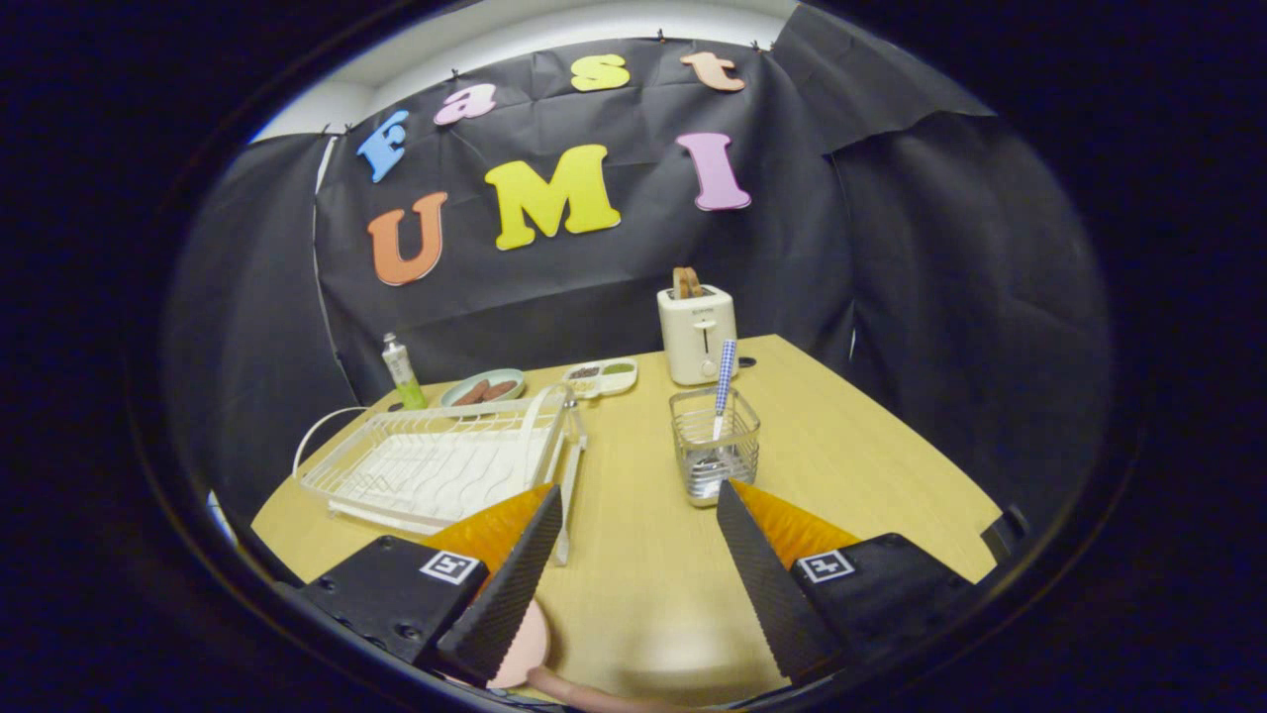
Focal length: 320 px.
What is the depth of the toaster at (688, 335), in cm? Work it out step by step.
Physical span ≈ 12.5 cm
Edges: (663, 338), (735, 330)
Apparent span = √((735 − 663)² + (338 − 330)²) = 72 px
Depth = focal length × physical span / apparent span = 320 × 12.5 / 72 = 55.6 cm
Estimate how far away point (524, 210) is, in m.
0.725
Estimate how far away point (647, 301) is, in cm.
82.7
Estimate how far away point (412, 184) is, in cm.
62.4
